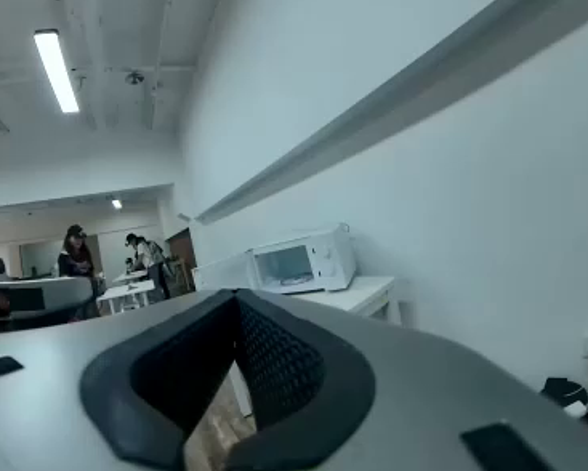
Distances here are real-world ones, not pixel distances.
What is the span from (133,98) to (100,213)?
2625mm

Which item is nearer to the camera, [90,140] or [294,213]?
[294,213]

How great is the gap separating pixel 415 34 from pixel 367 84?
0.831ft

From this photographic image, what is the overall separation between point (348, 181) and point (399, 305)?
662 mm

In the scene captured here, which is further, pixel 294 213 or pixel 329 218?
pixel 294 213

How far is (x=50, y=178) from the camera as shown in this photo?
95.34 inches

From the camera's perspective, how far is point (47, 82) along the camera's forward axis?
1.598 meters

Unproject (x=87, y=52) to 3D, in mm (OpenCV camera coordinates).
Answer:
(-2135, -1854, 1451)

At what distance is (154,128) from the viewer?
3.332m

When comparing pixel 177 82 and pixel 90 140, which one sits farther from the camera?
pixel 90 140

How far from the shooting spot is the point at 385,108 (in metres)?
0.953

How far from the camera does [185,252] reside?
454.7cm

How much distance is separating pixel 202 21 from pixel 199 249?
3300 millimetres

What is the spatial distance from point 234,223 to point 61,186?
9.218 feet

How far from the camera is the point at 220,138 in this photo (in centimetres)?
205.5

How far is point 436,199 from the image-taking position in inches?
36.45

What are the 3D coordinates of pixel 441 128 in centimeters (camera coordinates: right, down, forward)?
(56.8, -36.2, 81.1)

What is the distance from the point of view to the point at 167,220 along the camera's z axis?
436.9 centimetres

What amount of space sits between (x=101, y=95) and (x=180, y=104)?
1.154 metres

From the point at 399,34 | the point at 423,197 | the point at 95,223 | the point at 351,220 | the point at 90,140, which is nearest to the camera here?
the point at 399,34

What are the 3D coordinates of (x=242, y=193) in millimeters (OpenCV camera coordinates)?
(-490, -402, 2278)

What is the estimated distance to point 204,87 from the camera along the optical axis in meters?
2.110

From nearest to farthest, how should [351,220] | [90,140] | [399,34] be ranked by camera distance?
1. [399,34]
2. [351,220]
3. [90,140]
